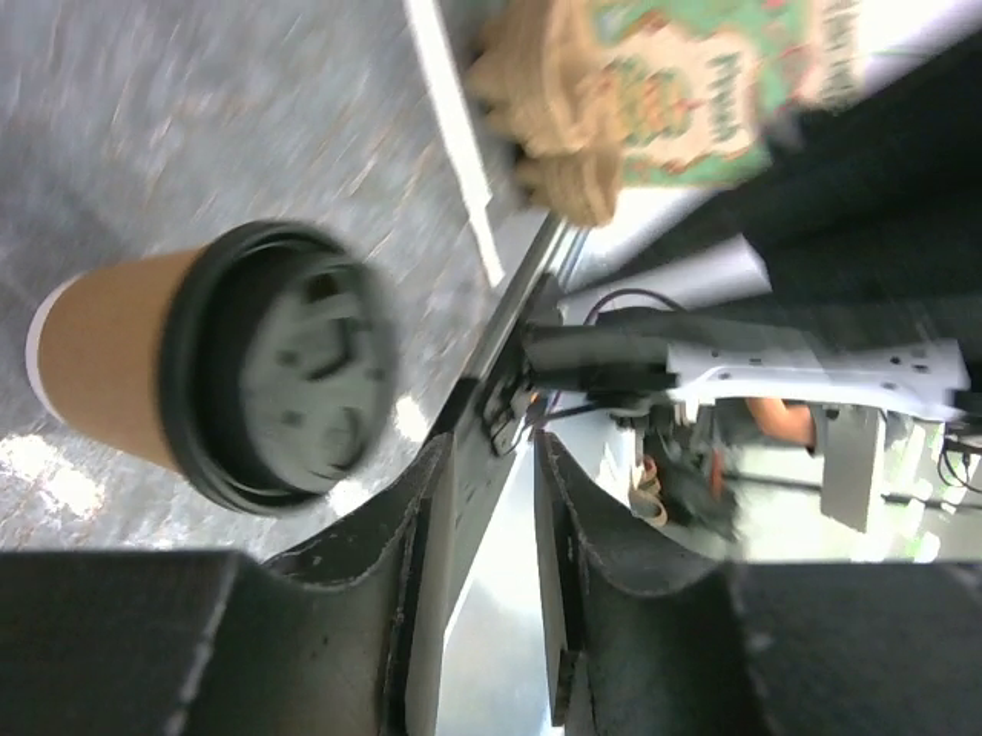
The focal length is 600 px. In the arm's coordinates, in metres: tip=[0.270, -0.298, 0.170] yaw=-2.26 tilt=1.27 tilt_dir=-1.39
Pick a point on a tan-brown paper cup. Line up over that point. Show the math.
Tan-brown paper cup: pixel (230, 361)
Going straight down, the gripper lands at: (309, 429)
Gap right in the image ≈ -0.026 m
Gap up in the image ≈ 0.021 m
Image right, in the arm's axes = (cos(yaw), sin(yaw)) = (cos(-2.26), sin(-2.26)) = (-0.636, -0.772)
Image up, in the arm's axes = (-sin(yaw), cos(yaw)) = (0.772, -0.636)
Move = gap right × image right + gap up × image up = -0.026 × (-0.636, -0.772) + 0.021 × (0.772, -0.636) = (0.033, 0.007) m
Target = tip + move = (0.270, -0.298) + (0.033, 0.007) = (0.303, -0.291) m
Length of the move = √(0.033² + 0.007²) = 0.034 m
Already lined up (within 0.02 m)? 0.034 ≥ 0.02, so no
